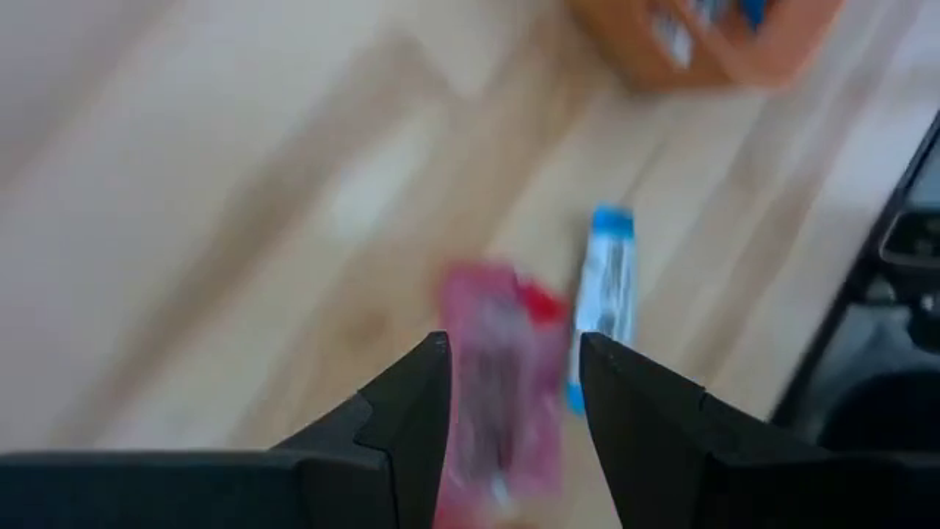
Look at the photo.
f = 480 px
Q1. Up or down in the image: which way must the blue-and-white bar at pixel (602,294) move to reach the red packet at pixel (497,390)?
A1. down

Q2. Which lateral direction should the end effector move to get clear of the blue-and-white bar at pixel (602,294)?
A2. left

